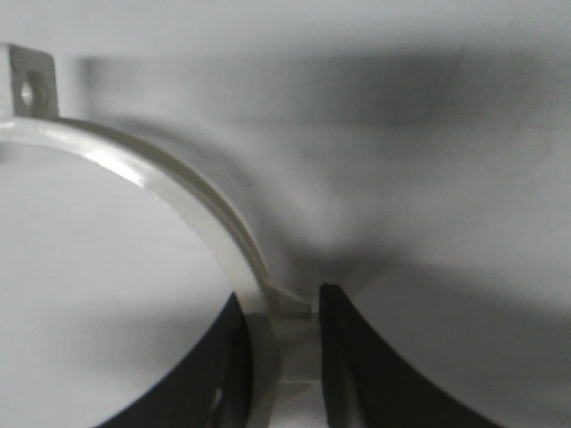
<question>Can you tell how far the point at column 91, row 60 is from the camera (cm)?</question>
<answer>12.1</answer>
<question>Please estimate how far the point at column 91, row 60 lies from the point at column 304, row 100. Answer in cm.</question>
<answer>5.9</answer>
<question>Under 6 centimetres from the camera, the point at column 543, row 122? True or false?</question>
<answer>False.</answer>
<question>Using depth, how far is the point at column 543, row 122 from the point at column 462, row 337 (cm)?</question>
<answer>6.6</answer>
<question>distance from camera to the point at column 452, row 229 (cm)?</question>
<answer>12.7</answer>
<question>How far is the point at column 330, row 34 from where the picture was taken (cm)?</question>
<answer>11.9</answer>
<question>Length of the straight line joining the point at column 330, row 34 and the point at column 331, row 216 (cm)?</question>
<answer>5.0</answer>
